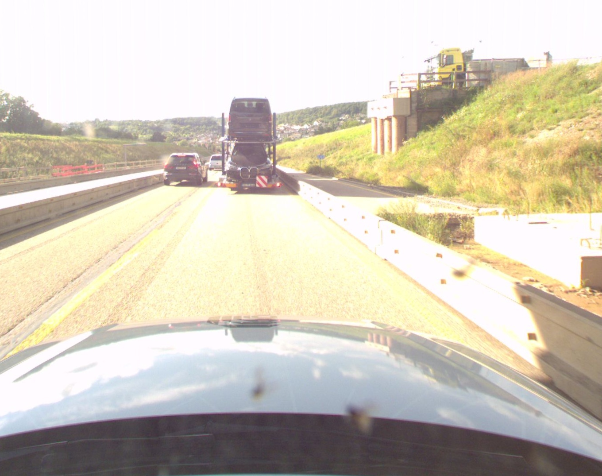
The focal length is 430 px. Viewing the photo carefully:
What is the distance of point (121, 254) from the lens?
6.41m

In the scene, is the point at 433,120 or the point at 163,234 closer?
the point at 163,234

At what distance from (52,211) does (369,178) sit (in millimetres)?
17185

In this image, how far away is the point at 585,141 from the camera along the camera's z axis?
50.7ft

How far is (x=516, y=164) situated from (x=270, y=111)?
944 centimetres

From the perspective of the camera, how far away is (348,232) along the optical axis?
8508 mm

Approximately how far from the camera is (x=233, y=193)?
16.3 m

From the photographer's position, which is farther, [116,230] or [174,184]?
[174,184]

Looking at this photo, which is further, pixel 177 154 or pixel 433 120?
pixel 433 120

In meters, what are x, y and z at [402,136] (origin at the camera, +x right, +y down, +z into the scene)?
(6.81, -7.01, 30.39)

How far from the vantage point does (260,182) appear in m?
16.3

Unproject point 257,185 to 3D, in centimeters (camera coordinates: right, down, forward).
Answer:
(-172, -197, 1626)

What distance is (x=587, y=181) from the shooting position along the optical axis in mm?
13794

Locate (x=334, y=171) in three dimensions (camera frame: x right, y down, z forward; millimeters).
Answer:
(2053, -4350, 28398)

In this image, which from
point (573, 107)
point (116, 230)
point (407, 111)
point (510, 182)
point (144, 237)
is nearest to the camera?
point (144, 237)

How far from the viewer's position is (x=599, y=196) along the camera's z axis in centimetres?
1329

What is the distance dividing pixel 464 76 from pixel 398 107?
6.25m

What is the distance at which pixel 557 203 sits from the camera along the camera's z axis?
1285 centimetres

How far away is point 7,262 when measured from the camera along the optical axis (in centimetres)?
584

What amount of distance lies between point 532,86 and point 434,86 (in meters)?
9.52

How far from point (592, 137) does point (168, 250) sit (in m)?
15.7

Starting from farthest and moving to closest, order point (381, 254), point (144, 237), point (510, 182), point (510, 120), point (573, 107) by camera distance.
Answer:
point (510, 120) → point (573, 107) → point (510, 182) → point (144, 237) → point (381, 254)

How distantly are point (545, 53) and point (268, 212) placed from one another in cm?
3145
